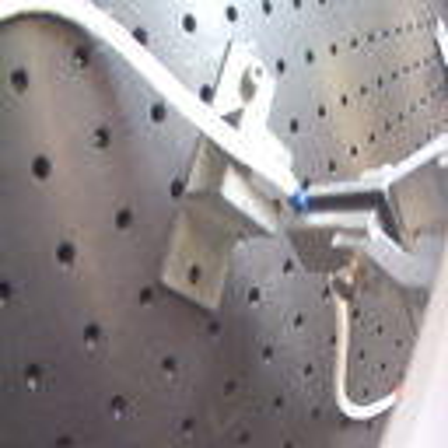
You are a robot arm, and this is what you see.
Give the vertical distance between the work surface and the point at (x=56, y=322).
It's 0.0 centimetres up.
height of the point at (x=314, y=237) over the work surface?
It's 4.7 centimetres up.
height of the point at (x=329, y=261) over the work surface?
It's 5.0 centimetres up.
